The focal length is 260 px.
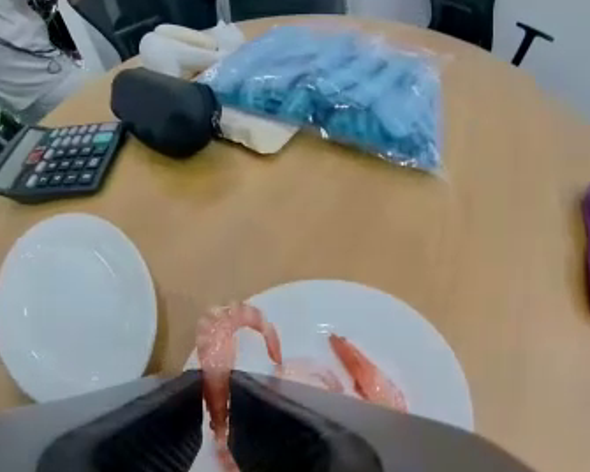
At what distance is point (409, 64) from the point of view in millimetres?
274

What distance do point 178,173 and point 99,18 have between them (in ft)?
4.61

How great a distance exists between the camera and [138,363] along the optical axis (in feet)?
0.38

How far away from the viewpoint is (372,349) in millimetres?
140

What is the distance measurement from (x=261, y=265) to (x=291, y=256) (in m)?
0.02

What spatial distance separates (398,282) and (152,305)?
152mm

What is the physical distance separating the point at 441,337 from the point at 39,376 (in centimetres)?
23.7

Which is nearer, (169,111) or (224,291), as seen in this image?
(224,291)

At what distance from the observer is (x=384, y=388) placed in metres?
0.13

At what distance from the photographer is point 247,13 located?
1.17m

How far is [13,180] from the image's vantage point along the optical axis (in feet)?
0.57

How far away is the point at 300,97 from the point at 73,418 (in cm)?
26.3

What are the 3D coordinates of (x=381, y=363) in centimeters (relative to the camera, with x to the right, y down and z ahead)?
(4.8, 6.6, 13.6)

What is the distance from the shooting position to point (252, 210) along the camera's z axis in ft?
0.65

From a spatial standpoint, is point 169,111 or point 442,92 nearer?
point 169,111

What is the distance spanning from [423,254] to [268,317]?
0.375ft

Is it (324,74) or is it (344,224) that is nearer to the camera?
(344,224)

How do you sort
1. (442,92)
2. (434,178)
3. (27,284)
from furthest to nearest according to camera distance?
(442,92) → (434,178) → (27,284)

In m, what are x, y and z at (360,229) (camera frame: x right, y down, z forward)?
(0.046, -0.004, 0.192)

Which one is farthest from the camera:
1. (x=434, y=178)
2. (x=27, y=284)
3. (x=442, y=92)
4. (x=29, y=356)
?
(x=442, y=92)

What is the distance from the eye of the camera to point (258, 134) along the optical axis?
231 mm

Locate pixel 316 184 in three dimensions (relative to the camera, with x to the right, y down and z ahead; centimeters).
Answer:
(1.7, -4.1, 21.5)

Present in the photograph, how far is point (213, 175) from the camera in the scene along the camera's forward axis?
8.60 inches
